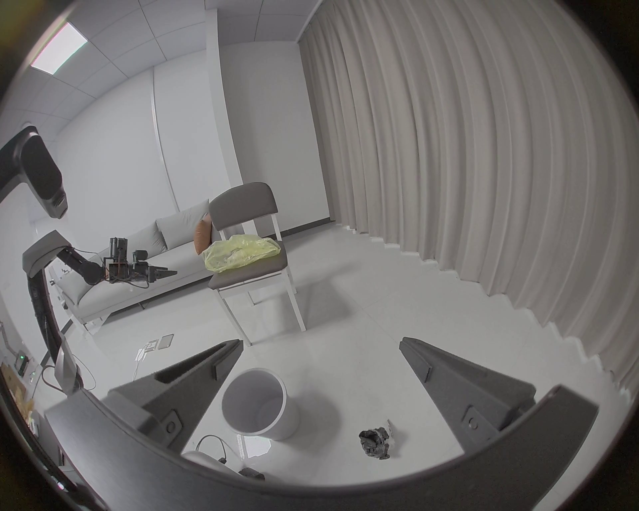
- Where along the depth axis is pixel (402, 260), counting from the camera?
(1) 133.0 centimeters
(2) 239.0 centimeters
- 1
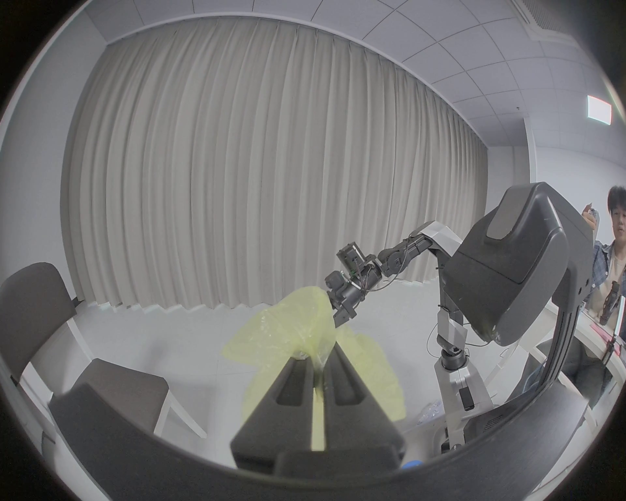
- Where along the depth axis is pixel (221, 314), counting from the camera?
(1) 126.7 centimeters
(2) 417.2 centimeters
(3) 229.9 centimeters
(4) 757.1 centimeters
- 1
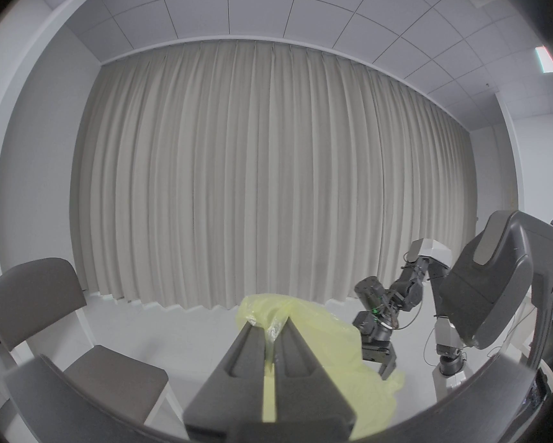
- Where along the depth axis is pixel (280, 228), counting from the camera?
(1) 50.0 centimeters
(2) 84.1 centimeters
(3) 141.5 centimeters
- 3
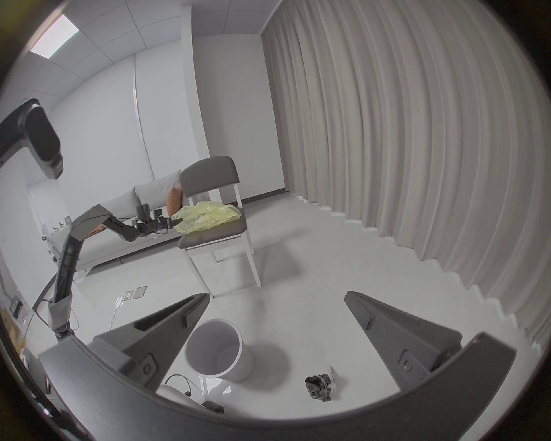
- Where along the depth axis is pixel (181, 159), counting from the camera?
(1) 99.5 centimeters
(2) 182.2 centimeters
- 2
